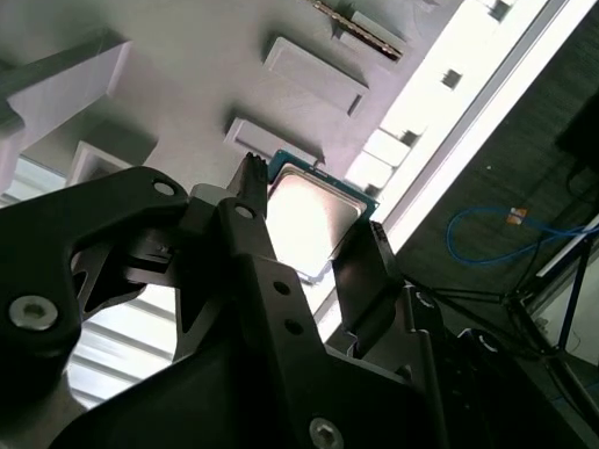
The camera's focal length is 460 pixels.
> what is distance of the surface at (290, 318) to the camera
81 millimetres, roughly.
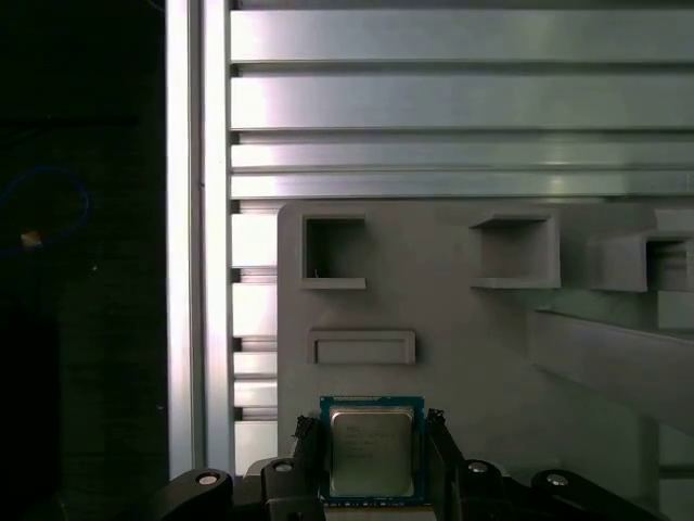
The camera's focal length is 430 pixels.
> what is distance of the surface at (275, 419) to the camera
248 millimetres, roughly.
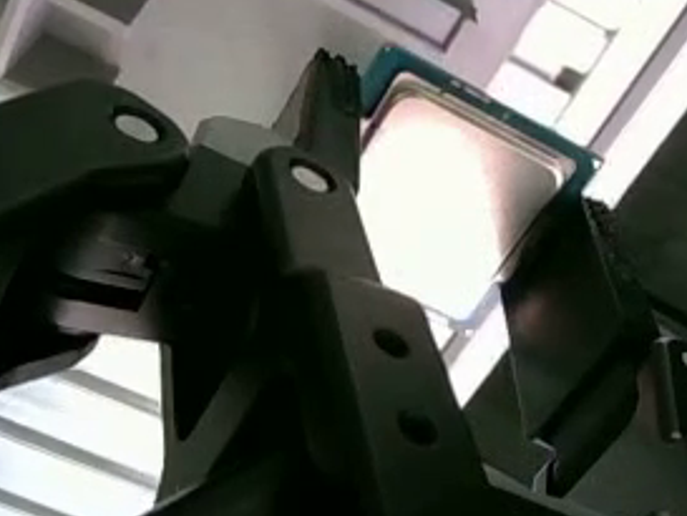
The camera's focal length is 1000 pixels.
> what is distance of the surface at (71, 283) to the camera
107 millimetres, roughly.
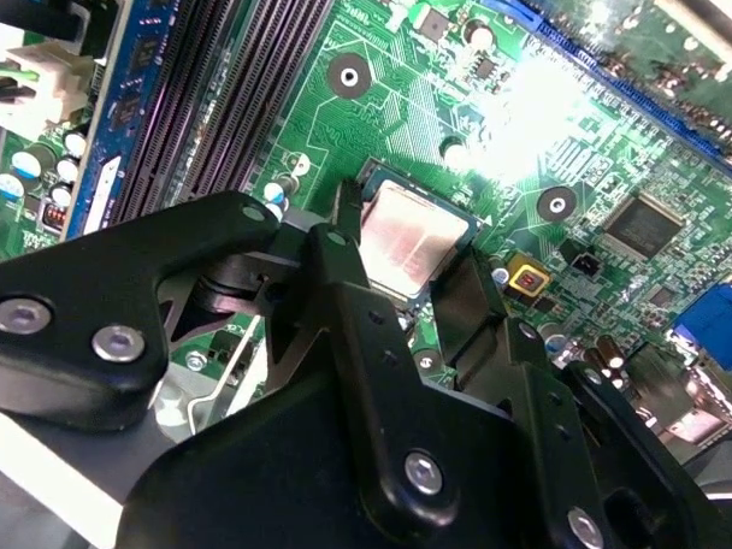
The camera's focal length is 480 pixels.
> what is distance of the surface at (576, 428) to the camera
89 millimetres, roughly.
